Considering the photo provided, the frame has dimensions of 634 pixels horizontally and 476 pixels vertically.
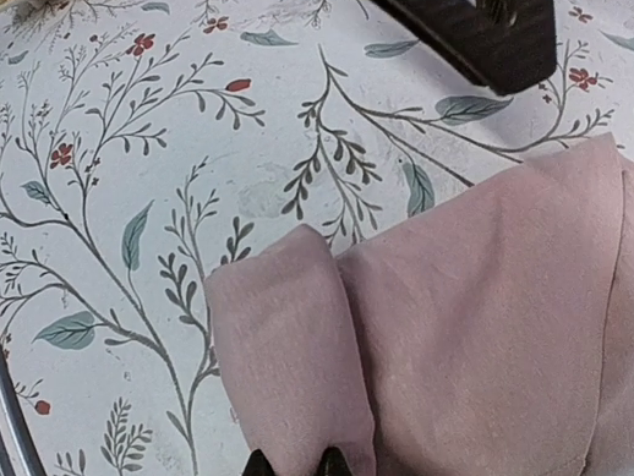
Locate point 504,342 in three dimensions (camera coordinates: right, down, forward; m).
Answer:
(0.050, 0.027, 0.101)

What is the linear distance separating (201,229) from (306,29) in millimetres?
108

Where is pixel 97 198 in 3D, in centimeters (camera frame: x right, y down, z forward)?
(-9.4, -1.7, 16.1)

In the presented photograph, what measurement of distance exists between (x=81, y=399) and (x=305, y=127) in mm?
132

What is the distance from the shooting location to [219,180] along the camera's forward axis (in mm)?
152

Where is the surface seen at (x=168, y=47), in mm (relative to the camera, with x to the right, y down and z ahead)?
(-77, -102, 196)

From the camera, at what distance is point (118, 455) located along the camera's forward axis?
0.12 metres

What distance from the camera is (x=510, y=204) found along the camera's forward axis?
11.8cm

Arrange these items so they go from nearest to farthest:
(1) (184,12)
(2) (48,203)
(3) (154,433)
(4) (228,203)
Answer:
(3) (154,433), (4) (228,203), (2) (48,203), (1) (184,12)

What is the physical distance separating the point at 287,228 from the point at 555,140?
0.341ft

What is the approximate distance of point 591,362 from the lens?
0.303 ft

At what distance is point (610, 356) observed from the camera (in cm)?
9.2

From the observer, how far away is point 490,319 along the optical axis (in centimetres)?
10.5

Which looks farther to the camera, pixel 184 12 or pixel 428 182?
pixel 184 12

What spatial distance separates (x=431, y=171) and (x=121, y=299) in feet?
0.39

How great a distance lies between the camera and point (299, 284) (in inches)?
3.95

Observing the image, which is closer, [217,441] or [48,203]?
[217,441]

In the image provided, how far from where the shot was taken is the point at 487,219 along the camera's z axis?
4.70 inches

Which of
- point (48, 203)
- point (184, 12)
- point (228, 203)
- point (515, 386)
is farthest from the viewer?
point (184, 12)

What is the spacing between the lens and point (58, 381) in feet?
0.43

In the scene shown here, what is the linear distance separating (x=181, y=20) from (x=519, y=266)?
0.687 feet

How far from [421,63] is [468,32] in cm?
9.6
